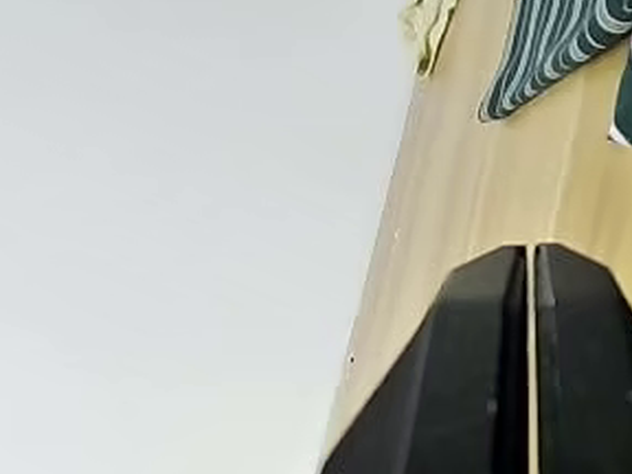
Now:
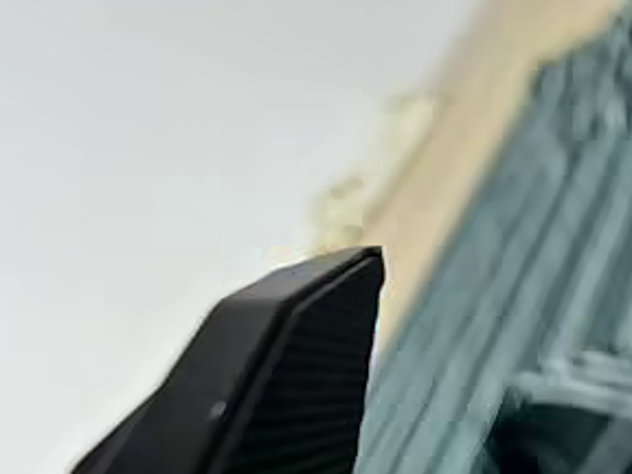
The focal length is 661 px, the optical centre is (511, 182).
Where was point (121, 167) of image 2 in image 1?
[209, 5]
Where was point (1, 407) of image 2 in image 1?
[206, 244]
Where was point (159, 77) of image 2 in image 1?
out of view
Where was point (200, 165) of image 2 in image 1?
out of view
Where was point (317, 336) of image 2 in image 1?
on the gripper
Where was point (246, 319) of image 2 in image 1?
on the gripper
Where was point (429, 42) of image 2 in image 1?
out of view
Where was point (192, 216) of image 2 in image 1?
[291, 34]
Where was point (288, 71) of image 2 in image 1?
out of view
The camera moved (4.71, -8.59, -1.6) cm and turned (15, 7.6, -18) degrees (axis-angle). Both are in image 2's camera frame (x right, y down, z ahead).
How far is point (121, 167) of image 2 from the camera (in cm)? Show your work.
Match in image 1: (209, 5)
Lens distortion: small
With the camera's turn undone = (209, 5) rotated by (-15, -7.6, 18) degrees = (162, 76)
Parallax in y = 76 − 167 = -91 px
Pixels from centre = 76 − 182 = -106 px
Depth = (focal length × move down − pixels from centre × move ahead) ÷ parallax = (661 × (-8.59) − (-106) × (-1.6)) ÷ (-91) = (-5677.99 − 169.6) ÷ (-91) = -5847.59 ÷ (-91) = 64.3 cm
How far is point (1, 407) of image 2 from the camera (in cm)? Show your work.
Match in image 1: (206, 244)
Lens distortion: small
With the camera's turn undone = (206, 244) rotated by (-15, -7.6, 18) degrees = (43, 309)
Parallax in y = 309 − 407 = -98 px
Pixels from centre = 309 − 182 = 127 px
Depth = (focal length × move down − pixels from centre × move ahead) ÷ parallax = (661 × (-8.59) − 127 × (-1.6)) ÷ (-98) = (-5677.99 − (-203.2)) ÷ (-98) = -5474.79 ÷ (-98) = 55.9 cm
